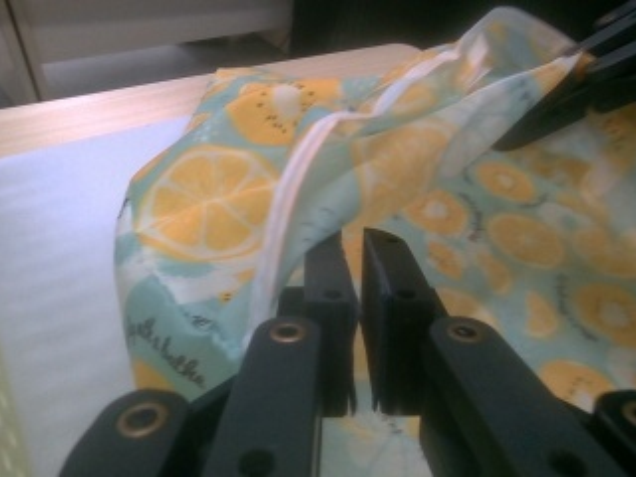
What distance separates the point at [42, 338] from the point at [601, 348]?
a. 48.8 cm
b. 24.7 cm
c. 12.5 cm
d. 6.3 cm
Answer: b
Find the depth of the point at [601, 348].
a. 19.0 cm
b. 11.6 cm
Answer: a
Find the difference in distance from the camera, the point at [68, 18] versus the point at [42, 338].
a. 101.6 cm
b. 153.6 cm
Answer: a
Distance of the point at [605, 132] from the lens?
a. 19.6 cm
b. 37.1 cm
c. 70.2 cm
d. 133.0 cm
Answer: a
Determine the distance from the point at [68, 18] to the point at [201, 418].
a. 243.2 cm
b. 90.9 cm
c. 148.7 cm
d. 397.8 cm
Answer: c
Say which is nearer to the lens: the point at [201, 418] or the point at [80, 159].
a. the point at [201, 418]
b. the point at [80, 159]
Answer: a
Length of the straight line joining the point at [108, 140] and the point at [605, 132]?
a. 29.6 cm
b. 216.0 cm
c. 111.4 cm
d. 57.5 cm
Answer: a
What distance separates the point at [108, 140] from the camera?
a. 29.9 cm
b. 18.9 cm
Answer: a
